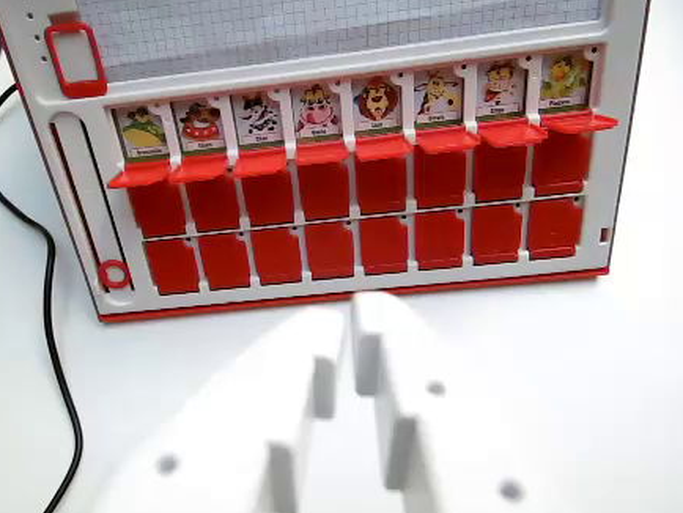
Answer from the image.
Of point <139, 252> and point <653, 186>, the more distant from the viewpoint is point <653, 186>.
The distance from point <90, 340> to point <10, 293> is 6.5 centimeters.
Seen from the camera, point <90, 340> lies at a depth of 31.6 centimeters.
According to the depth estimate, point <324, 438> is 29.9 centimeters from the camera.
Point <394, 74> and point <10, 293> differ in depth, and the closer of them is point <394, 74>.
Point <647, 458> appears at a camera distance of 29.4 centimeters.
